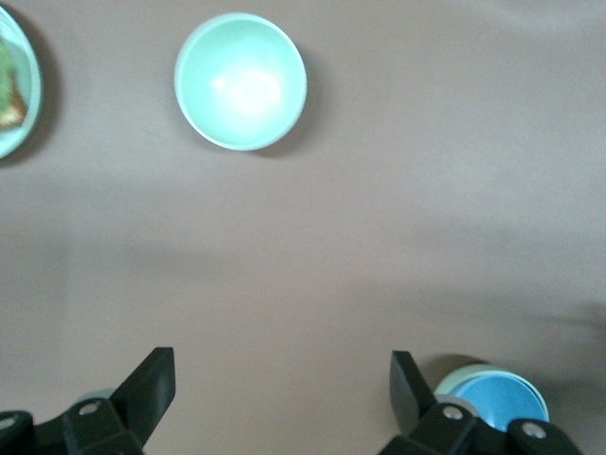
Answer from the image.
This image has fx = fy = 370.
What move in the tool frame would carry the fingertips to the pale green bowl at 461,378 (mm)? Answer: 190 mm right / 130 mm down / 248 mm forward
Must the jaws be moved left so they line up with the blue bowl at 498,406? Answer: no
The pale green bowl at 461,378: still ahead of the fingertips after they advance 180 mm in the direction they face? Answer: yes
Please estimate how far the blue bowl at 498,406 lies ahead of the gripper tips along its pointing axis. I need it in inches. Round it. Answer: about 10 in
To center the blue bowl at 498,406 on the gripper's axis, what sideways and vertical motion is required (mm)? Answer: 243 mm right / 173 mm down
